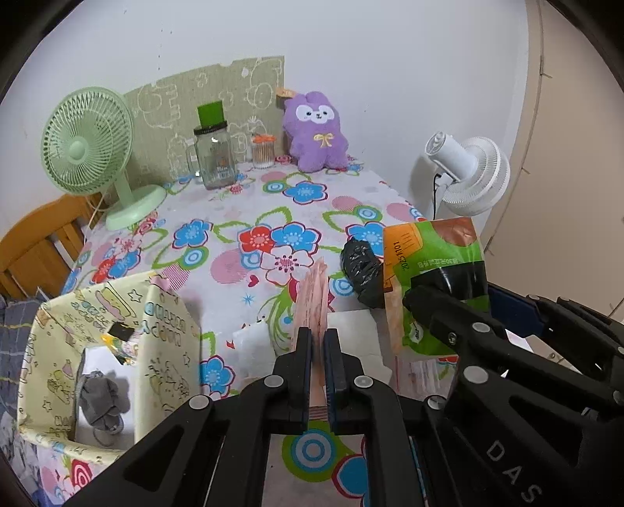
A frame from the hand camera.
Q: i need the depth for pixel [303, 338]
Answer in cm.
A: 10.6cm
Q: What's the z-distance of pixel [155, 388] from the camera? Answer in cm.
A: 11.1cm
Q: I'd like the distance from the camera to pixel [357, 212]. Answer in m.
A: 0.380m
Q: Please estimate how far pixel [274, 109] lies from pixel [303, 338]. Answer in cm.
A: 58.7cm
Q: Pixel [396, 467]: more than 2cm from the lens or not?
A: yes
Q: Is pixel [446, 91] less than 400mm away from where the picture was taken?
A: no
